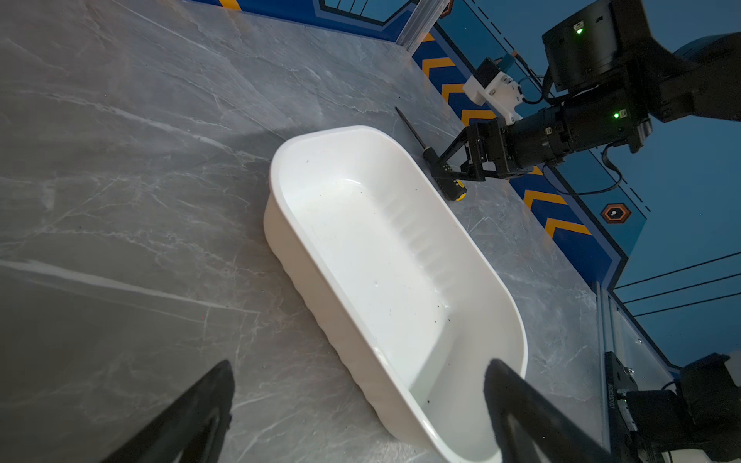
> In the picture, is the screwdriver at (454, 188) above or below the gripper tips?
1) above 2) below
1)
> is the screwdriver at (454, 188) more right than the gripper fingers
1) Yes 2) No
1)
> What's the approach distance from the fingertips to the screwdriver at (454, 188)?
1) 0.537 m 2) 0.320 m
2)
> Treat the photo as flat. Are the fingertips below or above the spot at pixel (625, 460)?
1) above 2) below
1)
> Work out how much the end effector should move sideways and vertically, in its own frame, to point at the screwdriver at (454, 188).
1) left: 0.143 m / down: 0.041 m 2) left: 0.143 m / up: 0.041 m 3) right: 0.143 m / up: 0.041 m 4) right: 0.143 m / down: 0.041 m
4)
